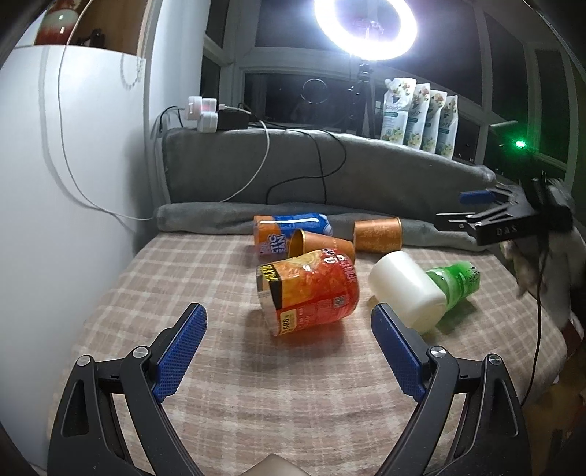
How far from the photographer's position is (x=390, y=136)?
55.0 cm

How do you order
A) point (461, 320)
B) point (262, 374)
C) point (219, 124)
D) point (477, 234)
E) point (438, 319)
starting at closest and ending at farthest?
point (477, 234)
point (262, 374)
point (438, 319)
point (461, 320)
point (219, 124)

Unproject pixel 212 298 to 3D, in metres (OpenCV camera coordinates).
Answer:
(-0.102, 0.071, 0.280)

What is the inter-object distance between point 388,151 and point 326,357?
15.56 inches

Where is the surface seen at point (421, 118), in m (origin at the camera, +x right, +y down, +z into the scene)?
(0.384, -0.367, 0.502)

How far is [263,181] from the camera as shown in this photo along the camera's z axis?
0.438m

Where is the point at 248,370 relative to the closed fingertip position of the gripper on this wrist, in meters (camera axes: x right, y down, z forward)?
(-0.040, 0.090, 0.065)

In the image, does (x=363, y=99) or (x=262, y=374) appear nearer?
(x=262, y=374)

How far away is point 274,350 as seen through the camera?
22.0 cm

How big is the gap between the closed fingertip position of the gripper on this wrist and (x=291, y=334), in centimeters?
12.9

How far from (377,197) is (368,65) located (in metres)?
0.344

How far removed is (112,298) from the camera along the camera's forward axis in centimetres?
24.7

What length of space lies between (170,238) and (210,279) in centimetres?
16.2

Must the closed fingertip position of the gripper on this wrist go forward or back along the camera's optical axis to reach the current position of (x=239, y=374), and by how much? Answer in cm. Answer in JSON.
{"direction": "forward", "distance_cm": 6.0}

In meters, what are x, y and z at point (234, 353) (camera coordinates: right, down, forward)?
(-0.057, 0.114, 0.211)

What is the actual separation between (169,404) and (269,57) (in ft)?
4.278

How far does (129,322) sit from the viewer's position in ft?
0.721

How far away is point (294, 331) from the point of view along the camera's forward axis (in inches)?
8.81

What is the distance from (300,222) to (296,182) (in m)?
0.118

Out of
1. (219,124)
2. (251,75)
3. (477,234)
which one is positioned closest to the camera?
(477,234)

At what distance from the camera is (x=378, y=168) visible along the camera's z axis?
419mm

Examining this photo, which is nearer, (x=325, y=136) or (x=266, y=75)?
(x=325, y=136)

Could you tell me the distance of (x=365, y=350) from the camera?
22.3cm

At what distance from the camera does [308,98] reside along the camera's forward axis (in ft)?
3.375

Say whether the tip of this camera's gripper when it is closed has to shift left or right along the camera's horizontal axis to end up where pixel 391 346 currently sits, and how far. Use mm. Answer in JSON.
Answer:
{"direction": "right", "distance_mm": 45}

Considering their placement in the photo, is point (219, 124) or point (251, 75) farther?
point (251, 75)

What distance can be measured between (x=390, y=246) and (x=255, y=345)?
0.279m
